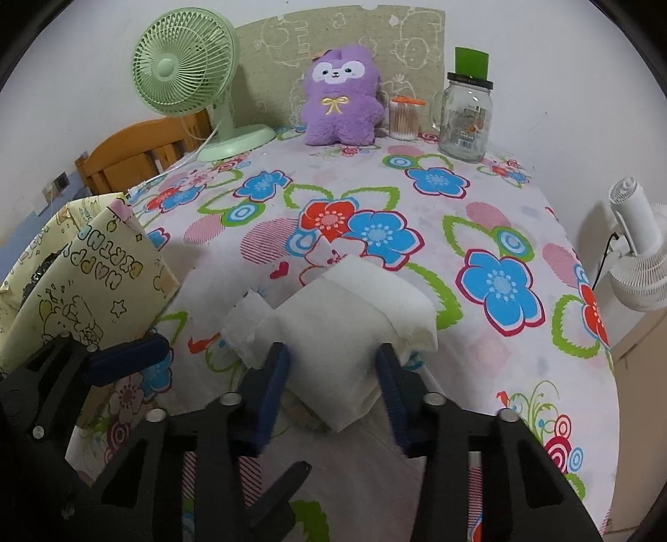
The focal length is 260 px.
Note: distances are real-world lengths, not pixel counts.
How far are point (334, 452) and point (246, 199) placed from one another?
0.274 m

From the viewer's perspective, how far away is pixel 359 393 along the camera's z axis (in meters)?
0.114

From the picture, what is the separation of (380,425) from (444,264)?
0.131 m

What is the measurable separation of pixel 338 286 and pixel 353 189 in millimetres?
170

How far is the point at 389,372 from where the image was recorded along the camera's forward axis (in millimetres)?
95

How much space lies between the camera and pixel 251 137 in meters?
0.414

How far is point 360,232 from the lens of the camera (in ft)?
0.724

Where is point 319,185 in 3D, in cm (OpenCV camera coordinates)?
(-1.4, -11.7, 28.6)

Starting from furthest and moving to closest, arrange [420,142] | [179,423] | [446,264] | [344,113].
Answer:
[420,142] → [344,113] → [446,264] → [179,423]

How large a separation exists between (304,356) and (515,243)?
219mm

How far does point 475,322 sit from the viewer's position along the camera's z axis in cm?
15.2

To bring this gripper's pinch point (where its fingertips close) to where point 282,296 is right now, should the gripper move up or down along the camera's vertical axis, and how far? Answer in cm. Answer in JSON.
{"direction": "up", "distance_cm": 2.9}

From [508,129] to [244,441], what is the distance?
603 mm

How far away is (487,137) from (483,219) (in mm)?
199

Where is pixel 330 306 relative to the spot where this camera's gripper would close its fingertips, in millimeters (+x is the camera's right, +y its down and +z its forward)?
(-1, -25, 6)

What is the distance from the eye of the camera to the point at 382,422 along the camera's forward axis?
4.67 inches

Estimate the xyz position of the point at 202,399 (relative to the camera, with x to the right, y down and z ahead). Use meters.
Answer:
(-0.078, 0.070, 0.132)

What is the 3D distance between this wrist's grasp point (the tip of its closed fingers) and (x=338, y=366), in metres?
0.013

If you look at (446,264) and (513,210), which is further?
(513,210)

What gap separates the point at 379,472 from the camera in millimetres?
101

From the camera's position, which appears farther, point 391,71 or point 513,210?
point 391,71

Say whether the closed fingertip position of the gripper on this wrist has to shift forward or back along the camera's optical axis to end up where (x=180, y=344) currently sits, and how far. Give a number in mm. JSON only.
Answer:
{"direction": "forward", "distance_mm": 29}

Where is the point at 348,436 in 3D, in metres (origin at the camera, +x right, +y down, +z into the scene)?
(0.009, 0.078, 0.116)

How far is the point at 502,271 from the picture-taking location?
0.179 metres

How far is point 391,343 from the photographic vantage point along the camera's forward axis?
0.121 m

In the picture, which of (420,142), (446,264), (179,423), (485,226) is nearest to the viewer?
(179,423)

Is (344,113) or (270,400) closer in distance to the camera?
(270,400)
